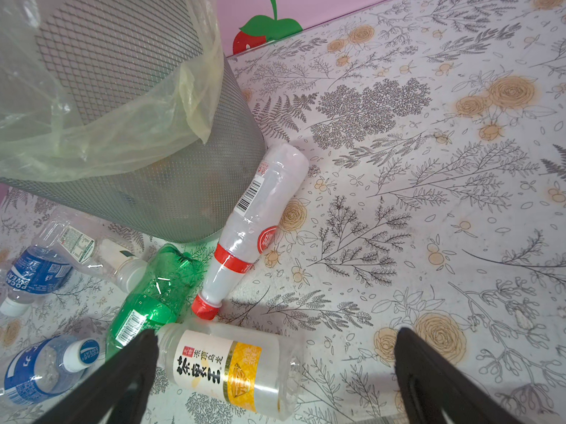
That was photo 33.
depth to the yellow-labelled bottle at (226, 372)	209 millimeters.
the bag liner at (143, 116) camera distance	154 millimeters.
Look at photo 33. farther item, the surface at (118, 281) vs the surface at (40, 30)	The surface at (118, 281).
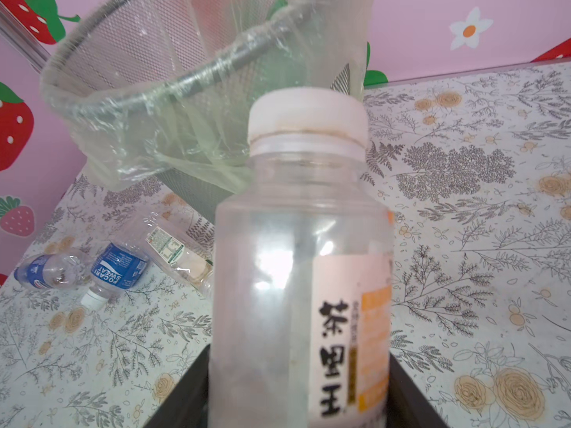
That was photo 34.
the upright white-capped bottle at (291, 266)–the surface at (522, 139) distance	473 millimeters.
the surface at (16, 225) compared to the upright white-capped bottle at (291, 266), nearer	The upright white-capped bottle at (291, 266).
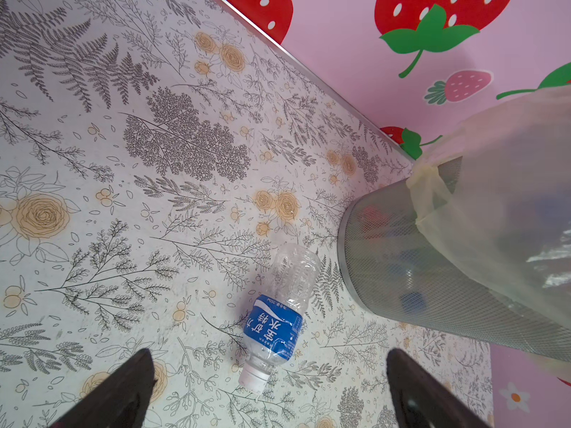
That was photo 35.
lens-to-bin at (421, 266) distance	296 millimeters.
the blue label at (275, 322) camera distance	240 millimeters.
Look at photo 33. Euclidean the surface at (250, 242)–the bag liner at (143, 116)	153 millimeters.
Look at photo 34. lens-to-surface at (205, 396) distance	76 millimeters.
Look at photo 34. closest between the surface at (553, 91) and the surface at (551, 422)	The surface at (551, 422).
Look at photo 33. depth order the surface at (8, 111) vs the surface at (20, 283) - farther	The surface at (20, 283).
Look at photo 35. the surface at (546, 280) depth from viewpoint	181 millimeters.
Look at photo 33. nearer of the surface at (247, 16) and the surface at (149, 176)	The surface at (149, 176).
